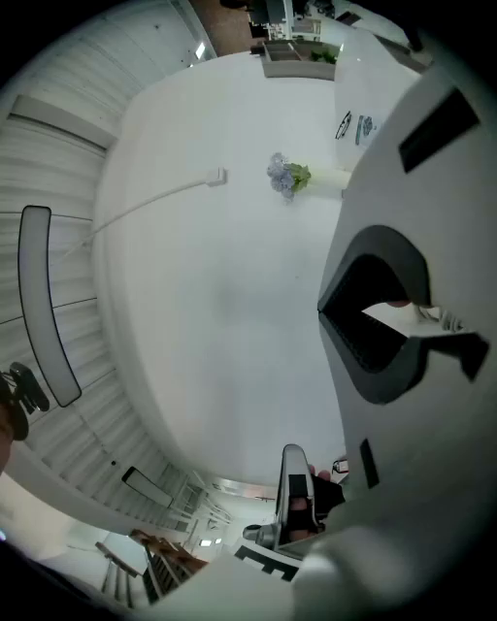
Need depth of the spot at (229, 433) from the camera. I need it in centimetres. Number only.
95.9
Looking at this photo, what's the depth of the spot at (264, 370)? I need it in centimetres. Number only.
75.8
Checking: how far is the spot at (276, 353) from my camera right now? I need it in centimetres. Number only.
72.2
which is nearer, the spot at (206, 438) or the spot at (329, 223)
spot at (329, 223)
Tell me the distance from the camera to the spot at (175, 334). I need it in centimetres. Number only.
81.9
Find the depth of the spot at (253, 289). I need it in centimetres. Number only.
66.8
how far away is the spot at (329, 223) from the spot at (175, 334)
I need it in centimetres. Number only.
98.9
